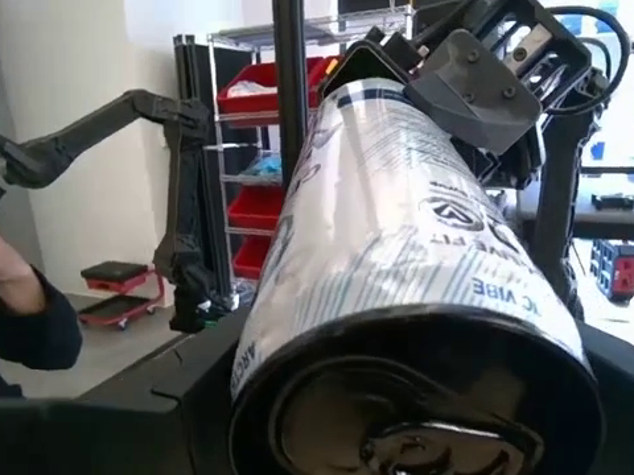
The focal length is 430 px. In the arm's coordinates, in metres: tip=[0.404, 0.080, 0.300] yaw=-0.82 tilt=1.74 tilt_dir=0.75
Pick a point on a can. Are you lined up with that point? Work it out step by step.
Can: pixel (411, 251)
Spot straight below the gripper: (393, 309)
Gap right in the image ≈ 0.000 m
Gap up in the image ≈ -0.037 m, ignoring height (the point only appears above the landing spot because of the viewpoint)
Image right, in the arm's axes = (cos(yaw), sin(yaw)) = (cos(-0.82), sin(-0.82)) = (0.682, -0.731)
Image up, in the arm's axes = (-sin(yaw), cos(yaw)) = (0.731, 0.682)
Move = gap right × image right + gap up × image up = 0.000 × (0.682, -0.731) + (-0.037) × (0.731, 0.682) = (-0.027, -0.025) m
Target = tip + move = (0.404, 0.080) + (-0.027, -0.025) = (0.377, 0.055) m
Length of the move = √((-0.027)² + (-0.025)²) = 0.037 m
Lined up (within 0.02 m)? 0.037 ≥ 0.02, so no
